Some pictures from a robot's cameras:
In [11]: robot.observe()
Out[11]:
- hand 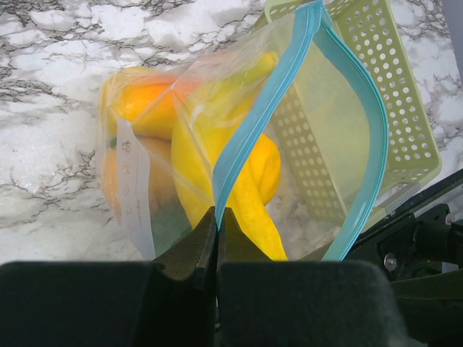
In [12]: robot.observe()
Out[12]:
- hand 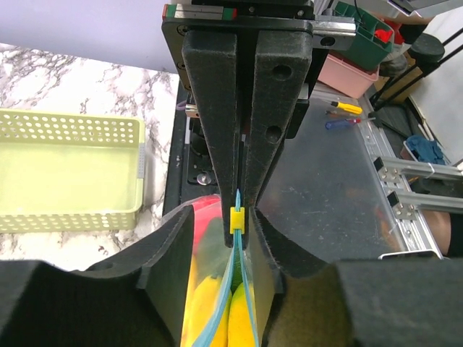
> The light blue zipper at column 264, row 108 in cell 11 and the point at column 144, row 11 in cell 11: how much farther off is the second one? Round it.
21 cm
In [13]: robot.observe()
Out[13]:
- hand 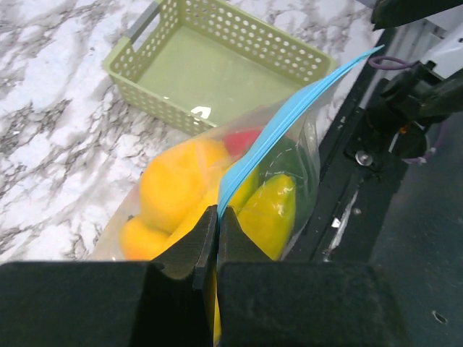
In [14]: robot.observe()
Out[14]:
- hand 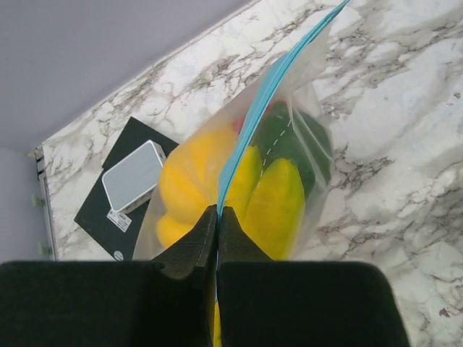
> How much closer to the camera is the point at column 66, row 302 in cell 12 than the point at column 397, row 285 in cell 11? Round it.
13 cm
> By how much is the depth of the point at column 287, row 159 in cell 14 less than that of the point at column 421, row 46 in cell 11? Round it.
39 cm
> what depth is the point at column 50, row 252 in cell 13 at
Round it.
38 cm
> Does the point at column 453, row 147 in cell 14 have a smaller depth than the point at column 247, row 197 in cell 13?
No
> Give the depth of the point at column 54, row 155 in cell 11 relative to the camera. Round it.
29 cm
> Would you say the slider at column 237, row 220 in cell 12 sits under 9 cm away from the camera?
No
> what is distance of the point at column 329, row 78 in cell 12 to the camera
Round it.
92 cm
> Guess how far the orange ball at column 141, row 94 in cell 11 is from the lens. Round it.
23 cm
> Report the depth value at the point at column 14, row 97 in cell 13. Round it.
43 cm
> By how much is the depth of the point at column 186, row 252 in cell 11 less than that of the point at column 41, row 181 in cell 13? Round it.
32 cm
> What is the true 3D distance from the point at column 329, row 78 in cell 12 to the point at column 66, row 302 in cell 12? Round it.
100 cm
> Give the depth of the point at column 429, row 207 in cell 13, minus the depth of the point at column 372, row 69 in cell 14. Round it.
12 cm
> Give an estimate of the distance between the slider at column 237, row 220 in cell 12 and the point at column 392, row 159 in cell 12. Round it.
73 cm
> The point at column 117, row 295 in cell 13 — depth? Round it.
3 cm
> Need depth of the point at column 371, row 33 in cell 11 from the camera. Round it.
42 cm
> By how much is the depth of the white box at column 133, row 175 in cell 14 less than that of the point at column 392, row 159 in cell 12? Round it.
34 cm
